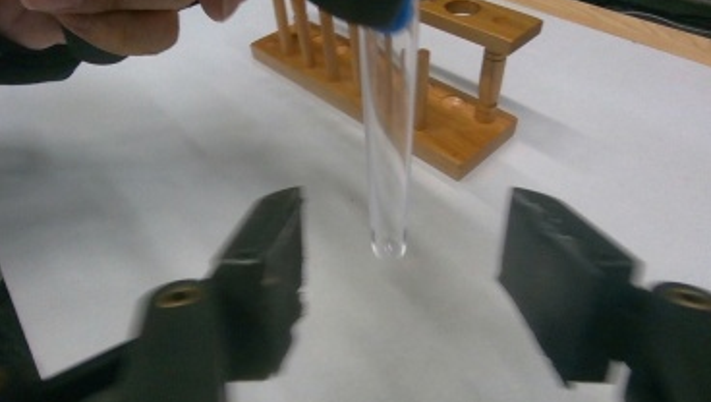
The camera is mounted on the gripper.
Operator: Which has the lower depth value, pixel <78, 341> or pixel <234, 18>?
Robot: pixel <78, 341>
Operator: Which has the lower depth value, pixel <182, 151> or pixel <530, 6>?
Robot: pixel <182, 151>
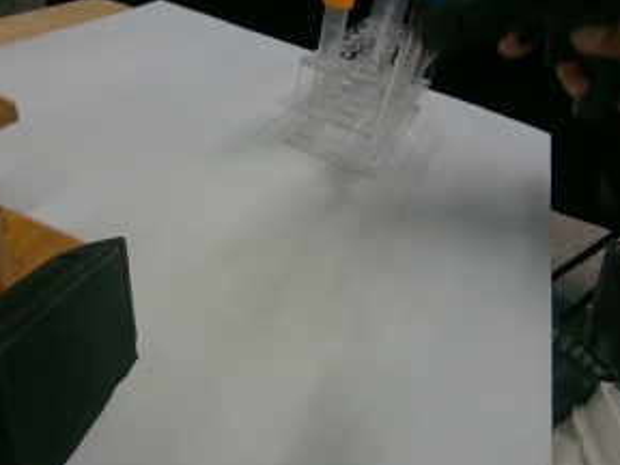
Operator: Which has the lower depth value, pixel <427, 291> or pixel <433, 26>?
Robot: pixel <433, 26>
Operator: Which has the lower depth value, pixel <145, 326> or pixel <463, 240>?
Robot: pixel <145, 326>
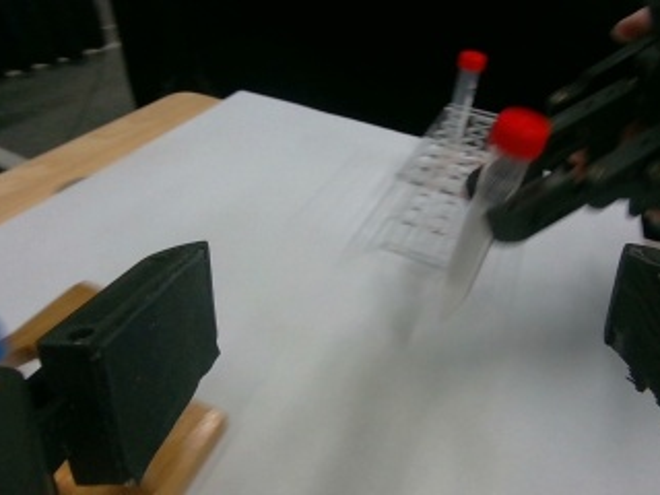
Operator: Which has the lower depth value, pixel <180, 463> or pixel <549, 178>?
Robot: pixel <549, 178>
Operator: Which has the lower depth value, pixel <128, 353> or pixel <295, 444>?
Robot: pixel <128, 353>
